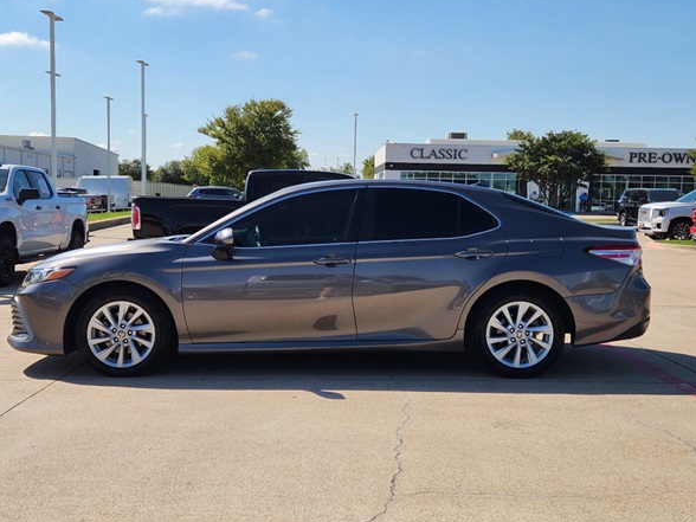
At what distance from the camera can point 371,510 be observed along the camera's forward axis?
138 inches

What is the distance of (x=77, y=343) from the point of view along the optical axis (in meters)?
6.01

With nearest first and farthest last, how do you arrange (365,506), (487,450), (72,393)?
1. (365,506)
2. (487,450)
3. (72,393)

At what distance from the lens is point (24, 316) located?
6.06 meters

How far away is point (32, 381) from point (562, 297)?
441cm

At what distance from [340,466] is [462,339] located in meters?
2.24

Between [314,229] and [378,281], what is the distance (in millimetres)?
709

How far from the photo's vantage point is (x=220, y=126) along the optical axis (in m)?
58.6

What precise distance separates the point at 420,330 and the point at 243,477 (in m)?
2.45

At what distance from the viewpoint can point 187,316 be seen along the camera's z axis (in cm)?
590

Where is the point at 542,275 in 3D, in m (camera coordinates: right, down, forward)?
(1.59, 0.12, 5.95)

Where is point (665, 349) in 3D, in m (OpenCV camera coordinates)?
(3.24, 0.90, 7.42)

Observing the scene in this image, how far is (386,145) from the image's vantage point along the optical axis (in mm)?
65032

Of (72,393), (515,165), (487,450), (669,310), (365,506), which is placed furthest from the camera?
(515,165)

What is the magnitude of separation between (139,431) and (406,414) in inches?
70.6

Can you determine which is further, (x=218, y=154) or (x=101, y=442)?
(x=218, y=154)

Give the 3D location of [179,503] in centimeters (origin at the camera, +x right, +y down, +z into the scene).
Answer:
(-83, 120, 356)

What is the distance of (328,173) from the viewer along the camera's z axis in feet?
41.6

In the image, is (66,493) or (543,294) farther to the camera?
(543,294)

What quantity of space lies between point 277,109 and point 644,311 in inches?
2154

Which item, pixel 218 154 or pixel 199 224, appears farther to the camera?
pixel 218 154

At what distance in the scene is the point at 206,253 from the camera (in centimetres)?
594

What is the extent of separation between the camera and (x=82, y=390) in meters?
5.65
